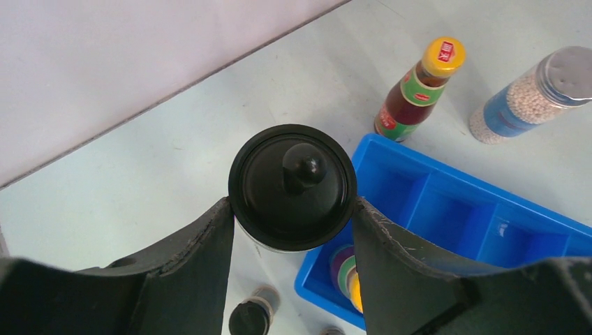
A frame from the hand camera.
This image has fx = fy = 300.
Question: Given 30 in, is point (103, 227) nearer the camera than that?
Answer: yes

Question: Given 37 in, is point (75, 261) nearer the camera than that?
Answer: yes

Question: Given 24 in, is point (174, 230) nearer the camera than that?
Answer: yes

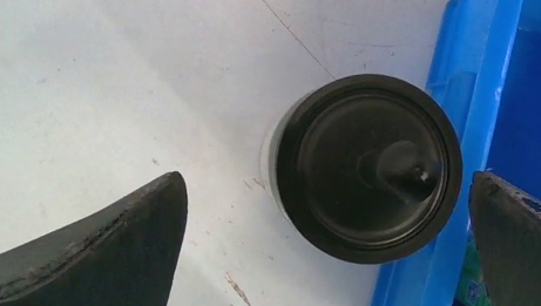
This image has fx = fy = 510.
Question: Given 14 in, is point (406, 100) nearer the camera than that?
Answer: yes

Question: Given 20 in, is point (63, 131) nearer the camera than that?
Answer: yes

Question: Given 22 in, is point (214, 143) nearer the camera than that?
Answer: yes

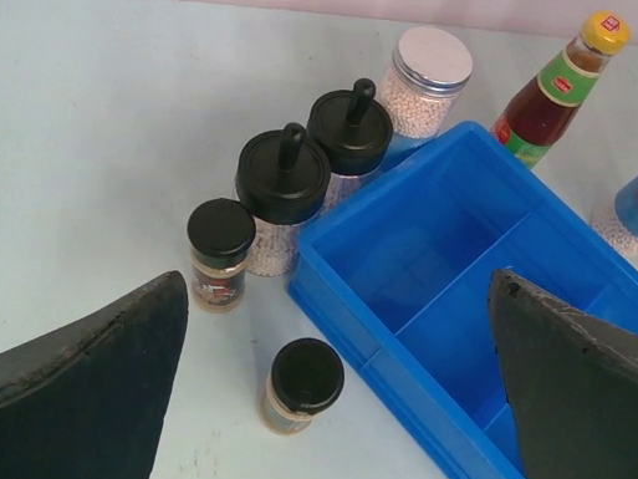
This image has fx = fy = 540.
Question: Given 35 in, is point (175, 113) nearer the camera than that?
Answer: yes

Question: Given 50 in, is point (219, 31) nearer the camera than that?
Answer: yes

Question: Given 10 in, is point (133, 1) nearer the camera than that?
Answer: no

